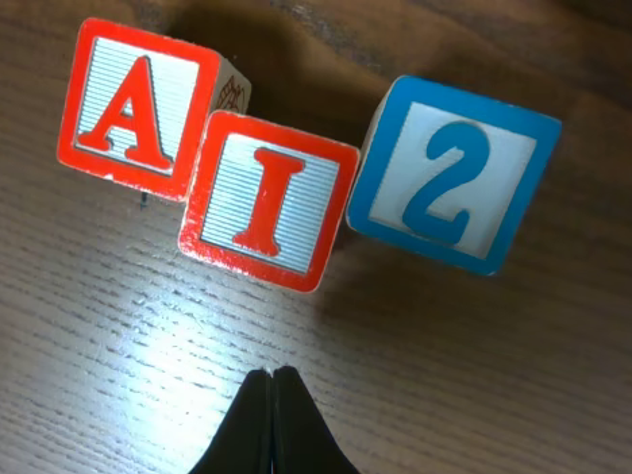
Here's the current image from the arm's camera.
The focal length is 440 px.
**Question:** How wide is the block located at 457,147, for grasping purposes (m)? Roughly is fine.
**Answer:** 0.03 m

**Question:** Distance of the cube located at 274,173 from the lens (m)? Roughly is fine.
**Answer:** 0.08 m

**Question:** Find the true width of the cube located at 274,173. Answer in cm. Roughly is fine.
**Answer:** 3 cm

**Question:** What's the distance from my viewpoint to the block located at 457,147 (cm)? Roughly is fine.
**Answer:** 8 cm

